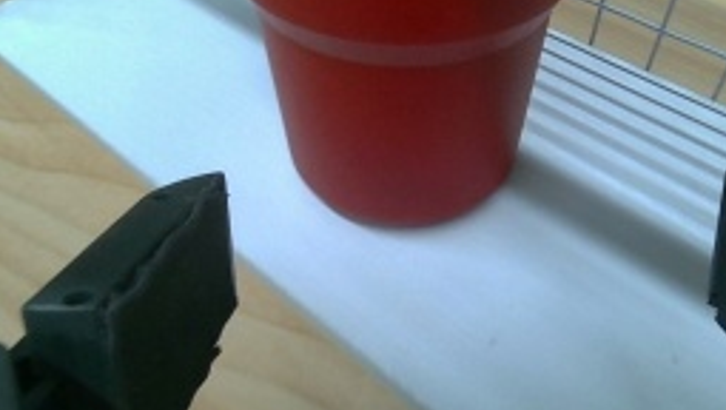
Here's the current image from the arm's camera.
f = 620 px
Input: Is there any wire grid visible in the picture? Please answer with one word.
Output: Yes
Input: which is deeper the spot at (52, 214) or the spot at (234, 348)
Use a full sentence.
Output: For the spot at (52, 214) versus the spot at (234, 348), the deeper object is the spot at (52, 214).
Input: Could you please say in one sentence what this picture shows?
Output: A red, cup-like container stands on a white surface, with dark gripper fingers visible at the edges of the view.
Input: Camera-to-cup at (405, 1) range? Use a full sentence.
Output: The distance between the lens and the cup at (405, 1) is 11.6 centimetres.
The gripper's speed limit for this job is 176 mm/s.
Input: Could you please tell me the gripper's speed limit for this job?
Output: The gripper's speed limit for this job is 176 mm/s.
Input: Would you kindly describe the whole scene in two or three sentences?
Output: A red container with a tapered body sits on a white strip laid over a light wood-grain surface. Dark gripper fingers appear at the left and right edges, and part of a wire grid can be seen at the upper right. Soft shadows, some of them striped, fall across the white strip.
